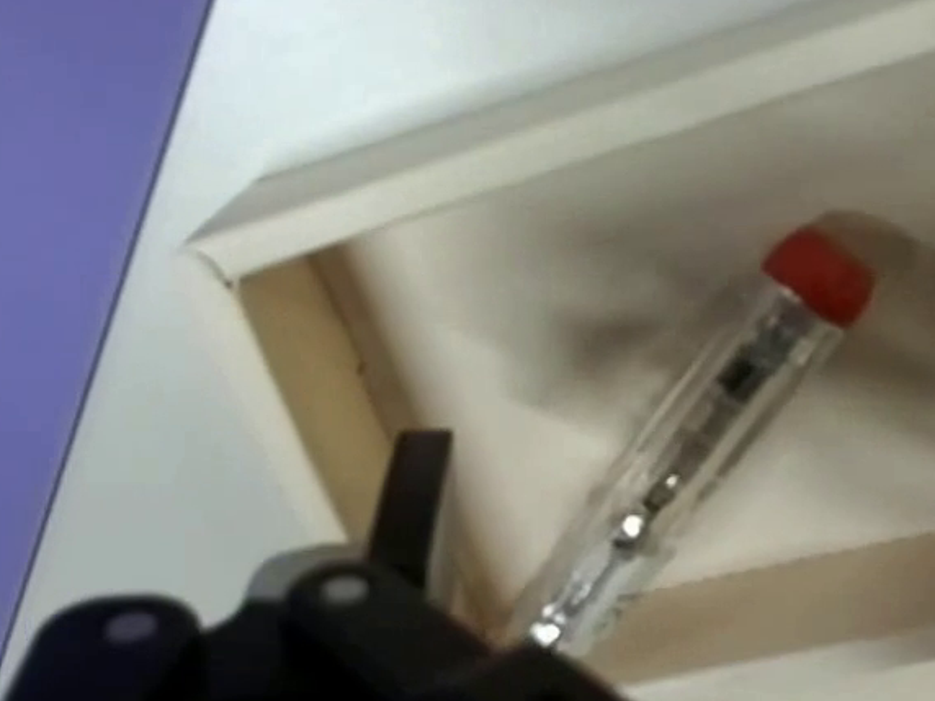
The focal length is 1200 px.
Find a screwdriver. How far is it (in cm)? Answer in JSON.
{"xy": [687, 456], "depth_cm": 17.3}
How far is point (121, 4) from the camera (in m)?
0.171
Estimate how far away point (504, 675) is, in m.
0.095
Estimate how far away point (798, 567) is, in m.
0.194
